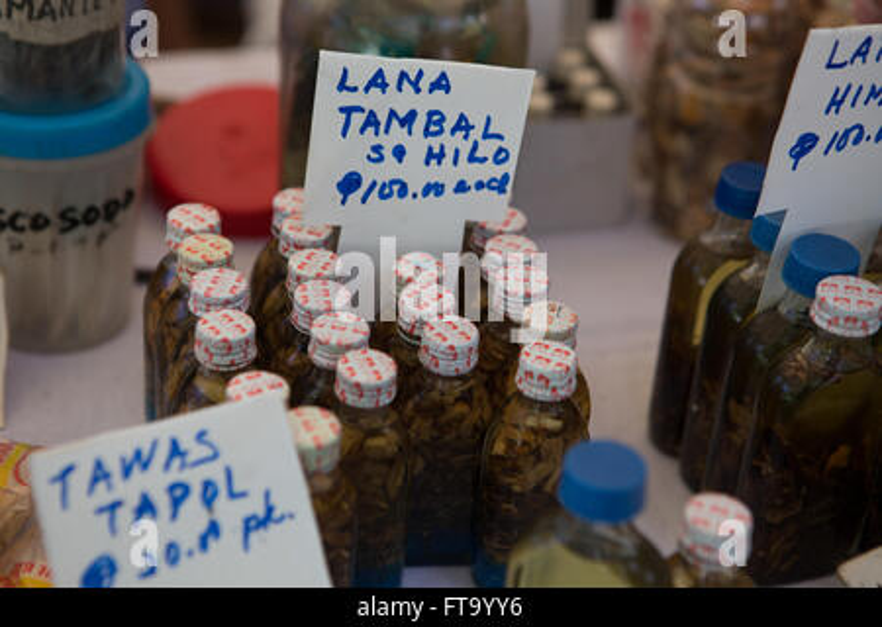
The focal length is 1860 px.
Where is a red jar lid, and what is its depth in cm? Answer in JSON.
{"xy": [222, 155], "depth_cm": 105.4}
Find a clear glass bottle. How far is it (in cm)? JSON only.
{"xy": [698, 294], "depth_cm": 85.0}
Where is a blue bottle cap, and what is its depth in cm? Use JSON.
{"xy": [602, 482], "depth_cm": 63.0}
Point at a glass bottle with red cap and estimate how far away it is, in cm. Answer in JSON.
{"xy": [445, 443], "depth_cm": 75.0}
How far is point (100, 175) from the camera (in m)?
0.879
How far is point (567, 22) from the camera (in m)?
1.123
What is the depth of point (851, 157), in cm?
78.7
